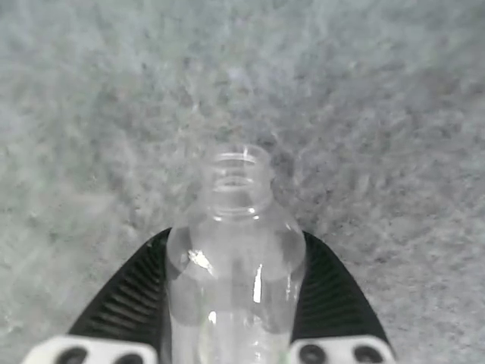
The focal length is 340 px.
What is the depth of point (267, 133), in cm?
10.9
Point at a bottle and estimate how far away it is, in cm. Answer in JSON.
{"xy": [236, 239], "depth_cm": 11.4}
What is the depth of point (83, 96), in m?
0.11
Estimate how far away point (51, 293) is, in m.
0.15
